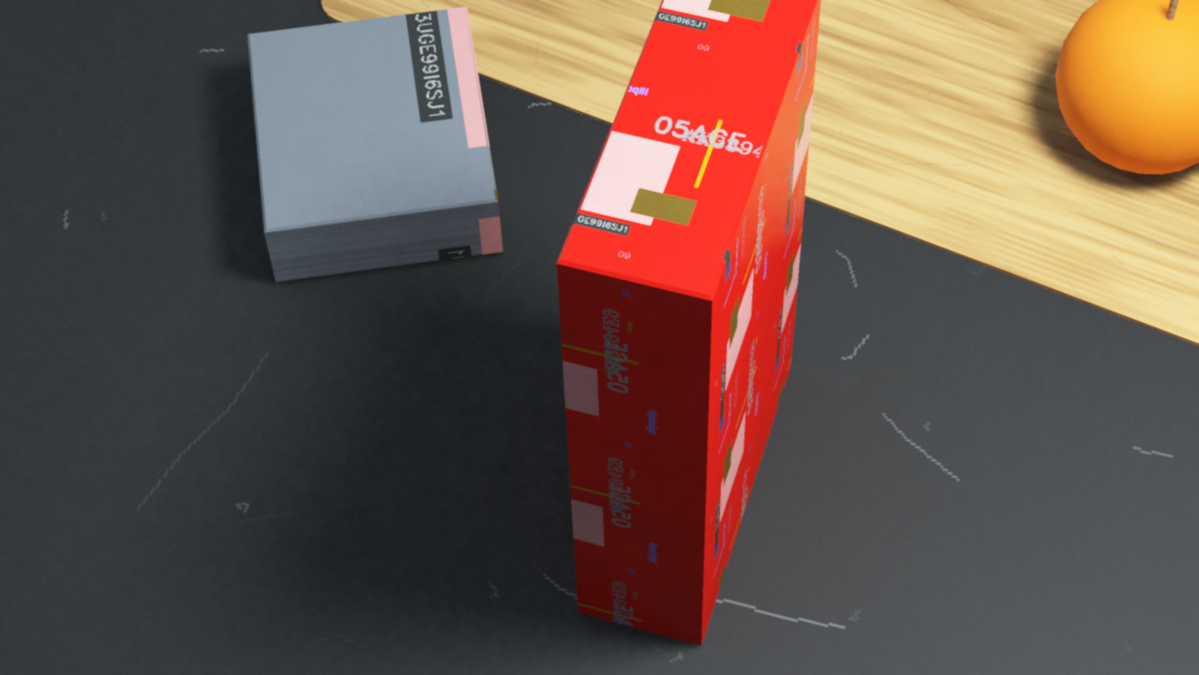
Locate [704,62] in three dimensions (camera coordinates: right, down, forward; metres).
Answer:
(0.025, -0.065, 0.548)

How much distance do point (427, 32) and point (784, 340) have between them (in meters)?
0.166

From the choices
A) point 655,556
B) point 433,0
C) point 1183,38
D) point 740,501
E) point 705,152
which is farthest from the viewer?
point 433,0

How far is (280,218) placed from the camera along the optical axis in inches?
27.56

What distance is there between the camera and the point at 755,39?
552 mm

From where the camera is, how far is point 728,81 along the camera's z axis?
545mm

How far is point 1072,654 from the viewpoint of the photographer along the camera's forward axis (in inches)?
25.31

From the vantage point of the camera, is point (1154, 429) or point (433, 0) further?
point (433, 0)

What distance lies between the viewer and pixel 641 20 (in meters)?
0.779

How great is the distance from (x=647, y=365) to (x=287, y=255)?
0.668 feet

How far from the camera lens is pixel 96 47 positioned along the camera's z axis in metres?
0.779

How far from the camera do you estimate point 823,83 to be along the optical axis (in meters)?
0.761

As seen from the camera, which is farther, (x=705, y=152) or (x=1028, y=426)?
(x=1028, y=426)

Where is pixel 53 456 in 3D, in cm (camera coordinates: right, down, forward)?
(-16.2, 3.6, 68.7)

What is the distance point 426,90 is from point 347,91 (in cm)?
2.5

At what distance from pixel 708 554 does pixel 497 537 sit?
8.1cm

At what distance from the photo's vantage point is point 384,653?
2.125ft
